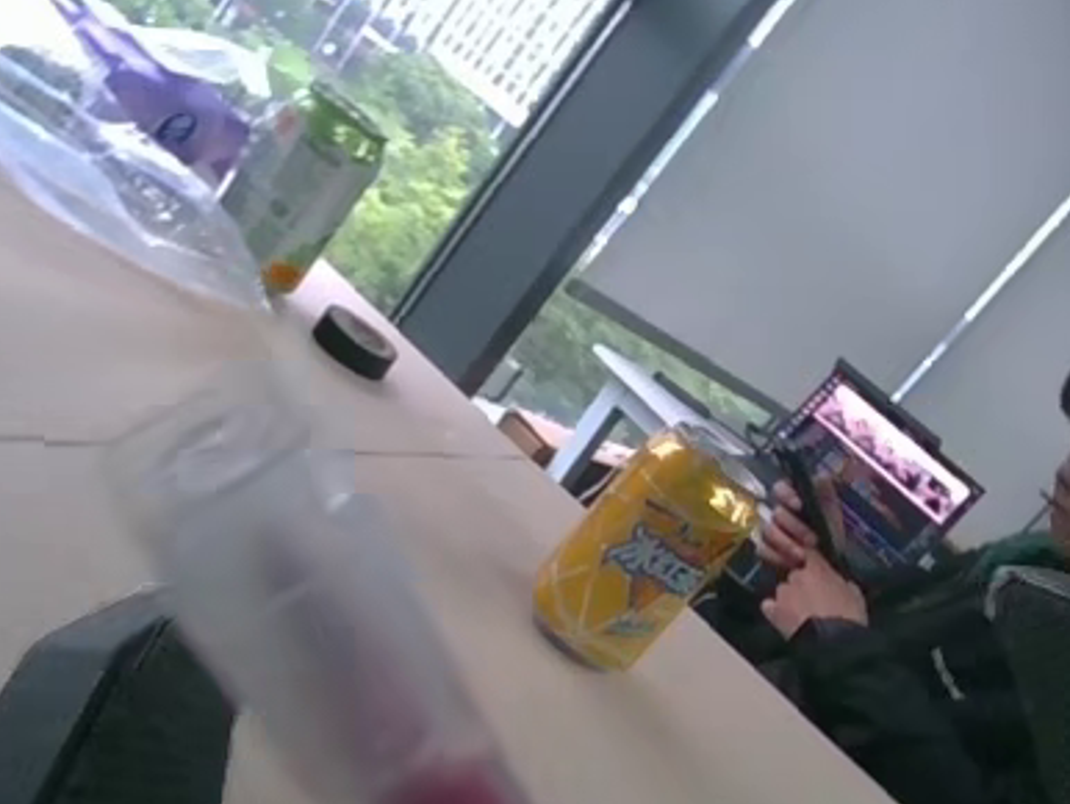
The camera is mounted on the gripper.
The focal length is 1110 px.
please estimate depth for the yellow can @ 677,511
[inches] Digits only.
18.6
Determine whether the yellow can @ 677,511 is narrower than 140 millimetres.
Yes
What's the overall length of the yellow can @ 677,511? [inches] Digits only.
4.4
